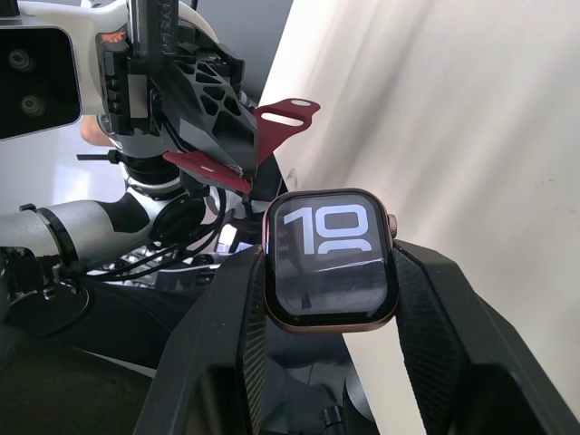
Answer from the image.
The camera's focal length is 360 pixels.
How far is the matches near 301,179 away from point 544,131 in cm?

Not found.

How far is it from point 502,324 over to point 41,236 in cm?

Around 33.6cm.

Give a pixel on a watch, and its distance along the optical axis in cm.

331,258, 9.3cm

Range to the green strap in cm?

Not in frame.

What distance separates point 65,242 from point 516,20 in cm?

Around 34.6cm.

